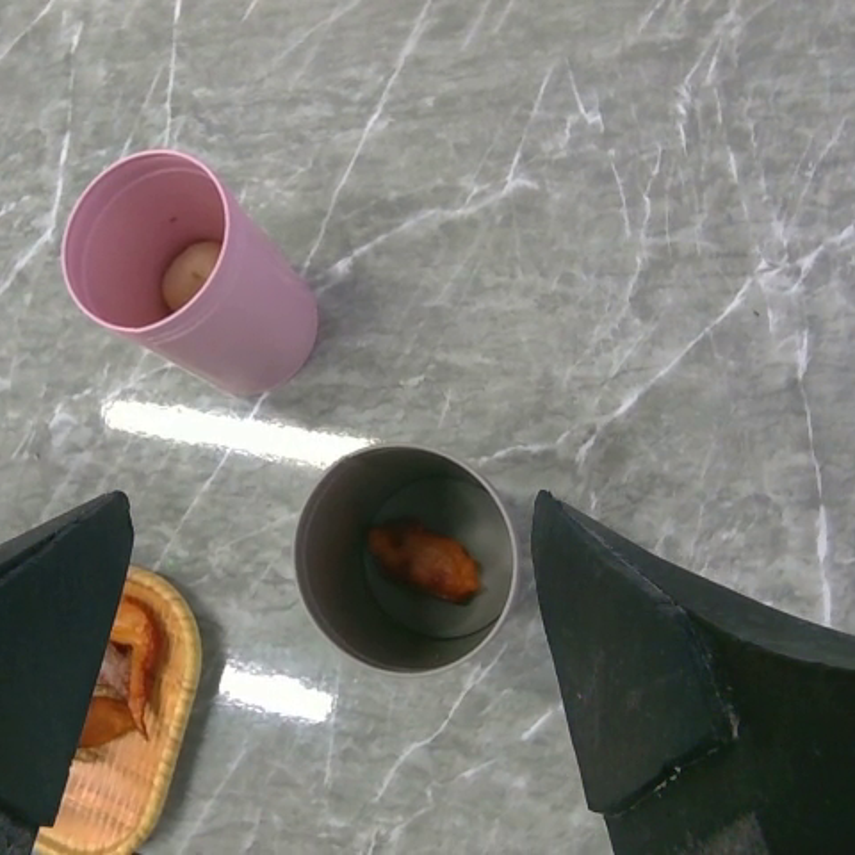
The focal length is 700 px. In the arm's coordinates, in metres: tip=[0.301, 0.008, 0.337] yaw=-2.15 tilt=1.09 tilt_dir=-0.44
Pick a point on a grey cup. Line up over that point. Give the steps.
Grey cup: at (321, 588)
Where the gripper would land: (472, 548)
Offset right in the picture ≈ -0.065 m
Offset up in the picture ≈ -0.023 m
Picture right, in the arm's axes = (cos(yaw), sin(yaw)) = (cos(-2.15), sin(-2.15)) = (-0.547, -0.837)
Picture up, in the arm's axes = (-sin(yaw), cos(yaw)) = (0.837, -0.547)
Move = offset right × picture right + offset up × picture up = -0.065 × (-0.547, -0.837) + (-0.023) × (0.837, -0.547) = (0.016, 0.067) m
New position = tip + move = (0.301, 0.008) + (0.016, 0.067) = (0.317, 0.075) m
Length of the move = √(0.016² + 0.067²) = 0.069 m
Lined up to begin with (within 0.02 m)? 0.069 ≥ 0.02, so no
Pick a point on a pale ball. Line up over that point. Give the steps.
Pale ball: at (189, 271)
Where the gripper would land: (472, 548)
Offset right in the picture ≈ -0.180 m
Offset up in the picture ≈ 0.184 m
Picture right, in the arm's axes = (cos(yaw), sin(yaw)) = (cos(-2.15), sin(-2.15)) = (-0.547, -0.837)
Picture up, in the arm's axes = (-sin(yaw), cos(yaw)) = (0.837, -0.547)
Move = offset right × picture right + offset up × picture up = -0.180 × (-0.547, -0.837) + 0.184 × (0.837, -0.547) = (0.252, 0.050) m
New position = tip + move = (0.301, 0.008) + (0.252, 0.050) = (0.553, 0.058) m
Length of the move = √(0.252² + 0.050²) = 0.257 m
Lined up to begin with (within 0.02 m)? 0.257 ≥ 0.02, so no
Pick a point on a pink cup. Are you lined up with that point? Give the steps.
Pink cup: at (223, 303)
Where the gripper would land: (472, 548)
Offset right in the picture ≈ -0.120 m
Offset up in the picture ≈ 0.129 m
Picture right, in the arm's axes = (cos(yaw), sin(yaw)) = (cos(-2.15), sin(-2.15)) = (-0.547, -0.837)
Picture up, in the arm's axes = (-sin(yaw), cos(yaw)) = (0.837, -0.547)
Move = offset right × picture right + offset up × picture up = -0.120 × (-0.547, -0.837) + 0.129 × (0.837, -0.547) = (0.174, 0.030) m
New position = tip + move = (0.301, 0.008) + (0.174, 0.030) = (0.475, 0.038) m
Length of the move = √(0.174² + 0.030²) = 0.177 m
Lined up (within 0.02 m)? 0.177 ≥ 0.02, so no
